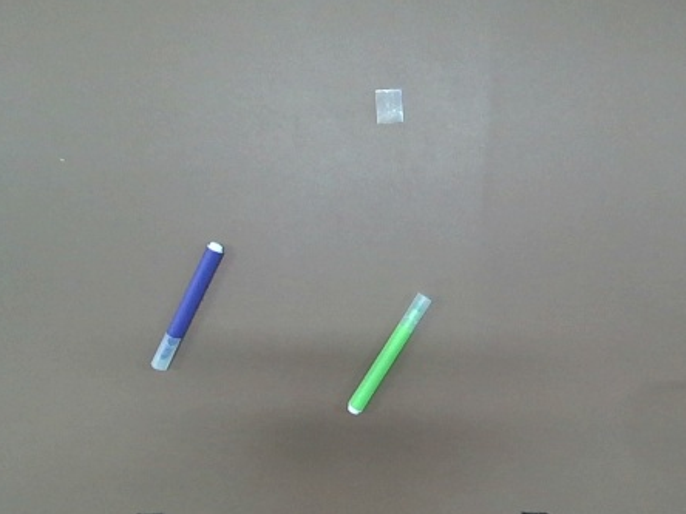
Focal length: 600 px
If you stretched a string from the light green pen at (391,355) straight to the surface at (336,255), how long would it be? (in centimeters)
10.8 cm
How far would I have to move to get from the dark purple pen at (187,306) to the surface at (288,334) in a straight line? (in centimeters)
9.7 cm
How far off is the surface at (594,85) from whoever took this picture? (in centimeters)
54.3 cm
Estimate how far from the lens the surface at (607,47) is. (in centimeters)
54.0 cm
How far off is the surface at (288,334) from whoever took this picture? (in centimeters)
57.4 cm
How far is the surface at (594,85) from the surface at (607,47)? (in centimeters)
3.6 cm
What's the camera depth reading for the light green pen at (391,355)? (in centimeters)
56.1 cm
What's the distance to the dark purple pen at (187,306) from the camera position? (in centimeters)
56.9 cm
